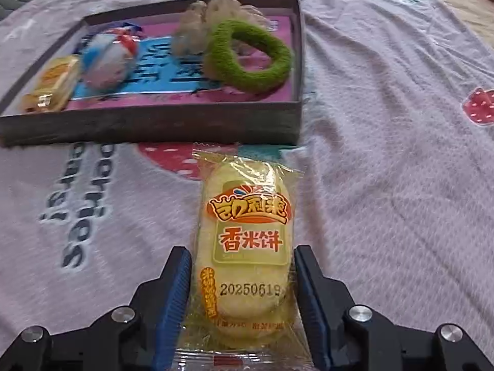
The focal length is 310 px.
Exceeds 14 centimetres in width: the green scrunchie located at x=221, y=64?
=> no
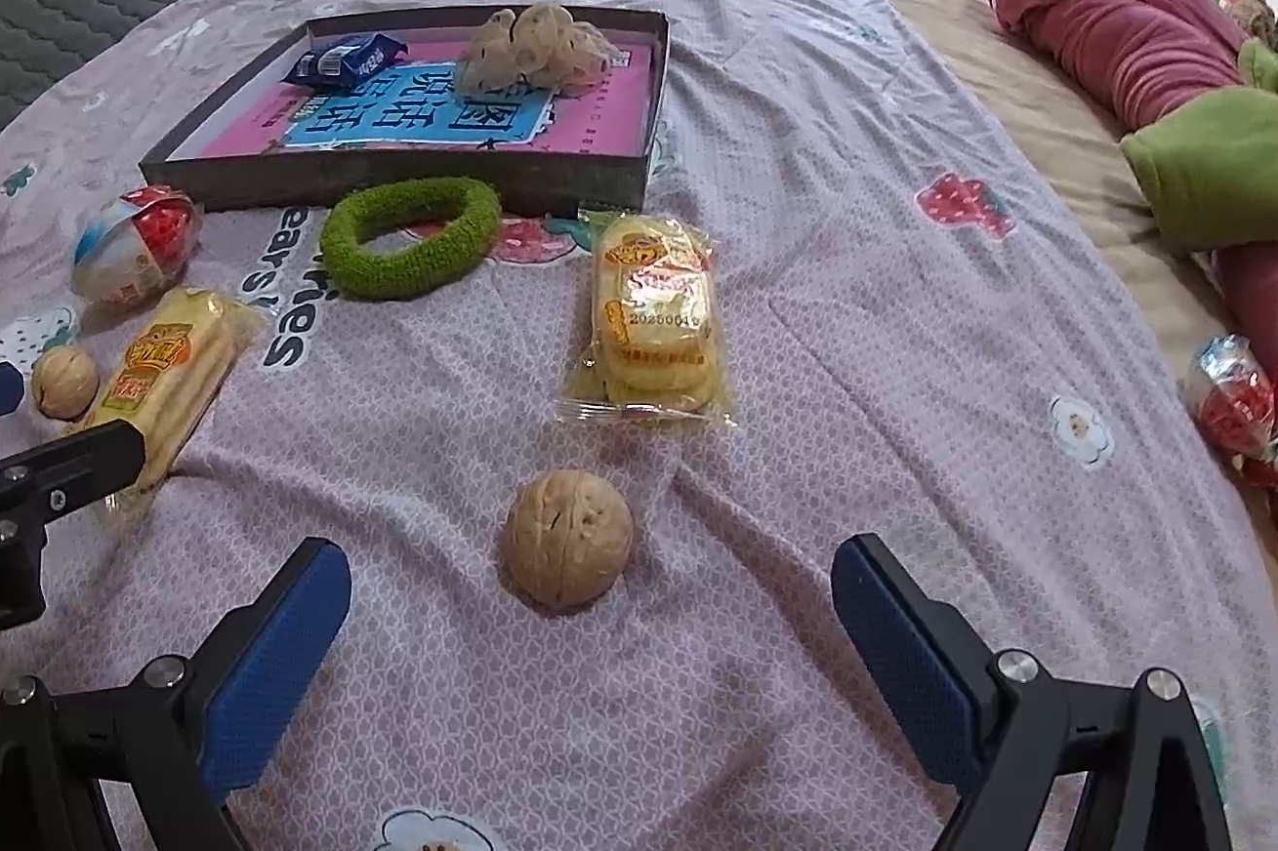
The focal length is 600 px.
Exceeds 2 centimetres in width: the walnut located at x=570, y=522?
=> yes
